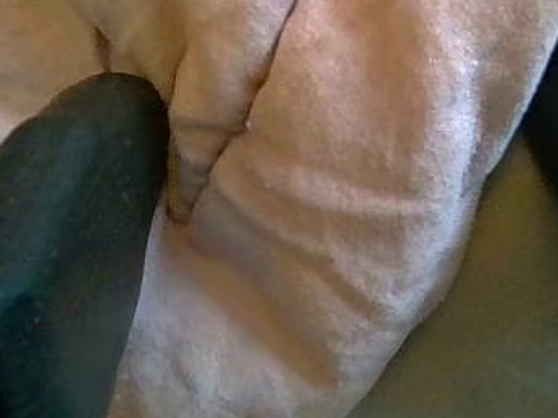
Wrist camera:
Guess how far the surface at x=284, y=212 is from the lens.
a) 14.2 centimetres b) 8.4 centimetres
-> b
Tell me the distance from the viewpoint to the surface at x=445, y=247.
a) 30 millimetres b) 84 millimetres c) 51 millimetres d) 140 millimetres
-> b
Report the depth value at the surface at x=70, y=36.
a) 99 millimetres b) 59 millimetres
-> a
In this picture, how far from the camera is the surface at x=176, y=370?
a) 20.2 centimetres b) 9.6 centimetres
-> b
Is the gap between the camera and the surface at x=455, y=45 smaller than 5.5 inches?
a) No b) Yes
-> b
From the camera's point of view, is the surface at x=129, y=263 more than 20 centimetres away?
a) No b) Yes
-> a
